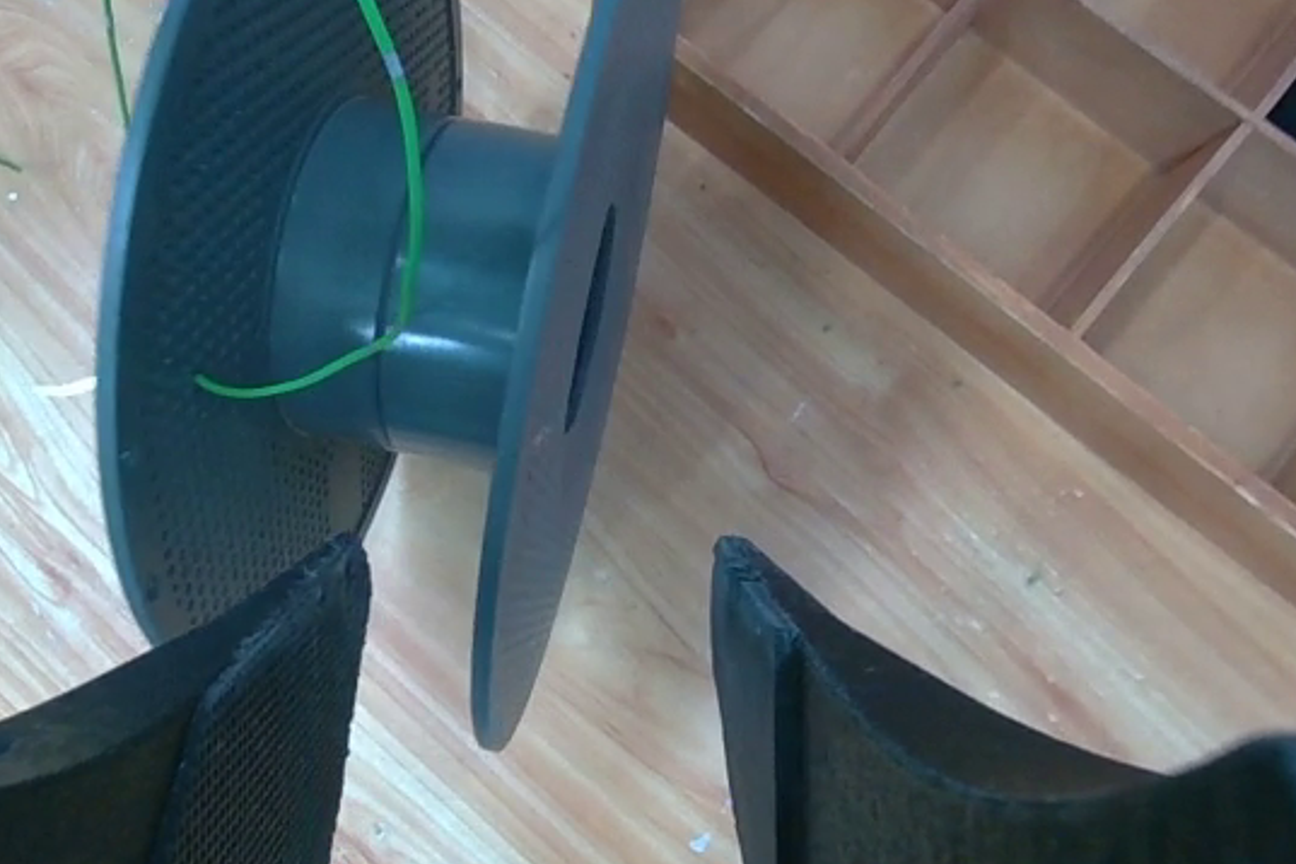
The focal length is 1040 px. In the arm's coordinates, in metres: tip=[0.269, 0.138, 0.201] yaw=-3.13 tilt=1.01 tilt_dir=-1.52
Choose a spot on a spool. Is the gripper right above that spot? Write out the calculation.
Spool: at (257, 264)
Spot straight below the gripper: (571, 566)
Offset right in the picture ≈ -0.057 m
Offset up in the picture ≈ 0.055 m
Picture right, in the arm's axes = (cos(yaw), sin(yaw)) = (cos(-3.13), sin(-3.13)) = (-1.000, -0.012)
Picture up, in the arm's axes = (-sin(yaw), cos(yaw)) = (0.012, -1.000)
Move = offset right × picture right + offset up × picture up = -0.057 × (-1.000, -0.012) + 0.055 × (0.012, -1.000) = (0.058, -0.054) m
New position = tip + move = (0.269, 0.138) + (0.058, -0.054) = (0.327, 0.084) m
Length of the move = √(0.058² + (-0.054)²) = 0.079 m
Lined up (within 0.02 m)? 0.079 ≥ 0.02, so no
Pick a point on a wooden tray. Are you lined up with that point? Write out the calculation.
Wooden tray: at (1002, 39)
Spot straight below the gripper: (571, 566)
Offset right in the picture ≈ 0.134 m
Offset up in the picture ≈ 0.172 m
Picture right, in the arm's axes = (cos(yaw), sin(yaw)) = (cos(-3.13), sin(-3.13)) = (-1.000, -0.012)
Picture up, in the arm's axes = (-sin(yaw), cos(yaw)) = (0.012, -1.000)
Move = offset right × picture right + offset up × picture up = 0.134 × (-1.000, -0.012) + 0.172 × (0.012, -1.000) = (-0.132, -0.174) m
New position = tip + move = (0.269, 0.138) + (-0.132, -0.174) = (0.137, -0.036) m
Length of the move = √((-0.132)² + (-0.174)²) = 0.218 m
Lined up (within 0.02 m)? 0.218 ≥ 0.02, so no
